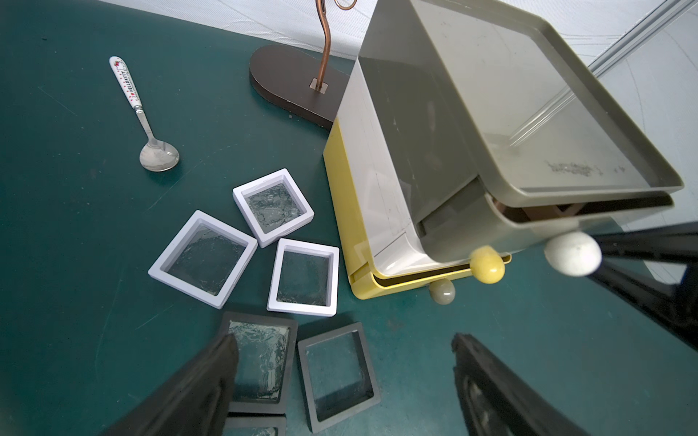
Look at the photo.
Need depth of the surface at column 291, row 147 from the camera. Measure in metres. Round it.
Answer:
Estimated at 0.34 metres.
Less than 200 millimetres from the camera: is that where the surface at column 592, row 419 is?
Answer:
Nope.
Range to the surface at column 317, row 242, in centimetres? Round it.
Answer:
The surface at column 317, row 242 sits about 30 centimetres away.
